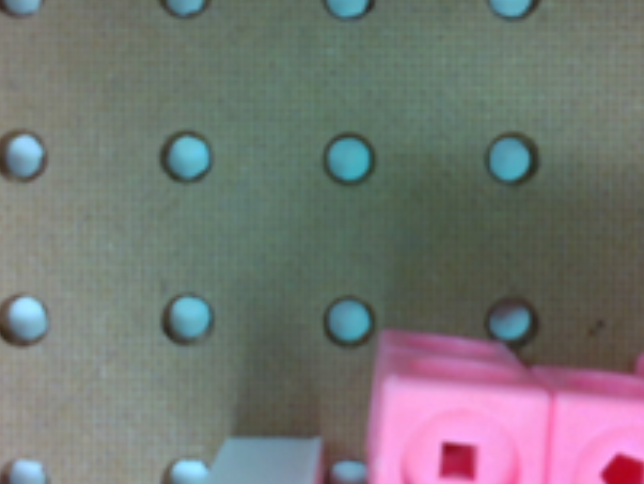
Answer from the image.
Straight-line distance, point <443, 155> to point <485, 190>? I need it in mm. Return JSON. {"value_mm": 8}
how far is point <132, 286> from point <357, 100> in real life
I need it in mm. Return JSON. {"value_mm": 45}
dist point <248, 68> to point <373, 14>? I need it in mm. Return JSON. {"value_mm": 21}
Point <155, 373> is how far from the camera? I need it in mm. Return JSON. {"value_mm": 154}
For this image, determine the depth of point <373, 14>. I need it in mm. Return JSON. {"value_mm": 150}
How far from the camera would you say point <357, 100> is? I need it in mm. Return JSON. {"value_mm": 150}
